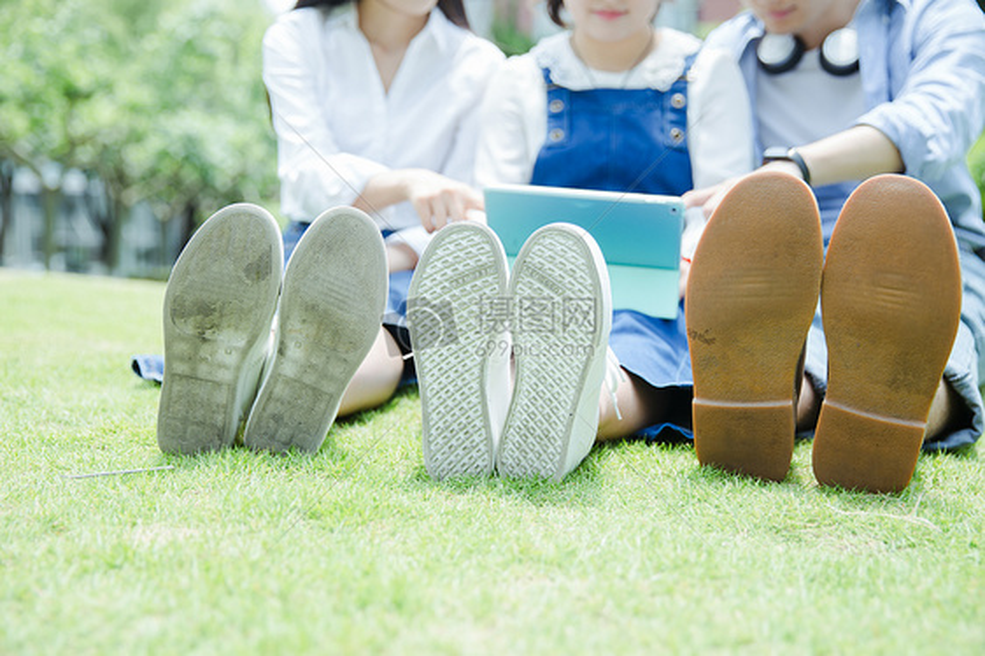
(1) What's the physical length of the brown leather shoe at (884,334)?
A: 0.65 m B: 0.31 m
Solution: B
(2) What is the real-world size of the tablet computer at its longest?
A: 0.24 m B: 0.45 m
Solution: A
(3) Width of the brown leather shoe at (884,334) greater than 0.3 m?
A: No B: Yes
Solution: A
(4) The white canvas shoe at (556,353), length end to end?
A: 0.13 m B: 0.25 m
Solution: B
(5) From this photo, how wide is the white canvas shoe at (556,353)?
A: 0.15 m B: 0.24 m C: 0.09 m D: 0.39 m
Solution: C
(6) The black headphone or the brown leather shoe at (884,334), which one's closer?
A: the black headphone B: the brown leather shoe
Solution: B
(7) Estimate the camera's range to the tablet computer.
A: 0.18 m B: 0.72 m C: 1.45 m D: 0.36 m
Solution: C
